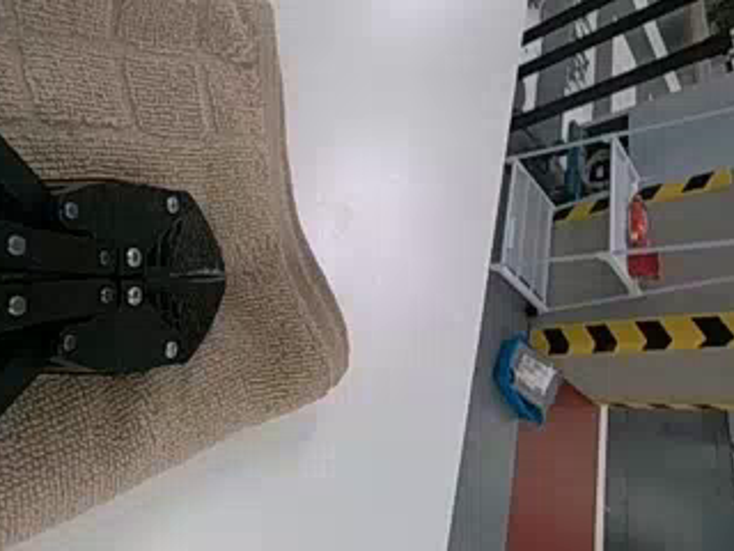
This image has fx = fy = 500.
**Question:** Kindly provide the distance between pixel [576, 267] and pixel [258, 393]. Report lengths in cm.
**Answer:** 212.9 cm

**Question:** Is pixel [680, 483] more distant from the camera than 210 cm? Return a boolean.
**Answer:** true

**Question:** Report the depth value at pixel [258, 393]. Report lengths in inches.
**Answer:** 8.3 in

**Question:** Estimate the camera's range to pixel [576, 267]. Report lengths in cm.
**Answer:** 211.3 cm

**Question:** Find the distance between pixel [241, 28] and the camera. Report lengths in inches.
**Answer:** 8.5 in

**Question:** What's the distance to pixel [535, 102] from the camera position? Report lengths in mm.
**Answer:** 2454 mm

